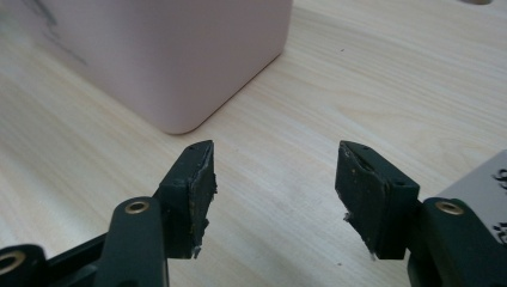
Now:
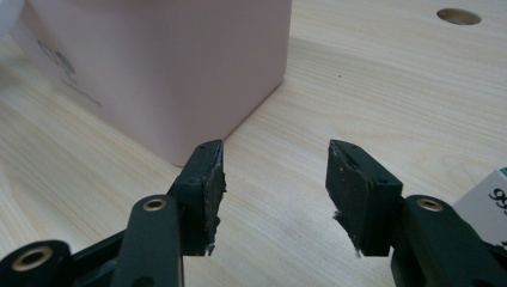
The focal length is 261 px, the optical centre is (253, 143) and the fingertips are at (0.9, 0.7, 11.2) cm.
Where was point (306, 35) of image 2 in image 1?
[311, 5]
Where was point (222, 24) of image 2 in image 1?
out of view
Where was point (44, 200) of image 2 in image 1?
[25, 161]
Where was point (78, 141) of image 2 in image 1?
[62, 102]
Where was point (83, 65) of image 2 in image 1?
[67, 18]
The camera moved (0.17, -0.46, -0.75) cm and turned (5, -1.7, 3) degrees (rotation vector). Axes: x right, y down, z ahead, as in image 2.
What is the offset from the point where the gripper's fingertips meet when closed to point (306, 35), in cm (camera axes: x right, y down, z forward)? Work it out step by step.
Match in image 1: (311, 5)
Lens distortion: small
Corrected for the turn = (311, 5) rotated by (-5, 1.7, -3) degrees = (310, 29)
Shift in y = 29 - 35 = -6 px, too small to triangulate
Estimated depth ≈ 31.4 cm
Right of the camera ≈ 6.5 cm
Down from the camera ≈ -13.1 cm
From the fingertips = (right, down, depth) - fingertips = (6.5, -13.1, 31.4) - (0.9, 0.7, 11.2) = (5.6, -13.8, 20.2) cm
Between the fingers? no
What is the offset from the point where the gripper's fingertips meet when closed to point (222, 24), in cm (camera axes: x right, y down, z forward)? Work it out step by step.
Match in image 1: out of view, so can't triangulate
Estimated depth ≈ 14.8 cm
Right of the camera = (x - centre x) · depth / focal length = (222 - 253) · 14.8 / 261 = -1.8 cm
Down from the camera = (y - centre y) · depth / focal length = (24 - 143) · 14.8 / 261 = -6.7 cm
From the fingertips = (right, down, depth) - fingertips = (-1.8, -6.7, 14.8) - (0.9, 0.7, 11.2) = (-2.7, -7.4, 3.6) cm
Between the fingers? no
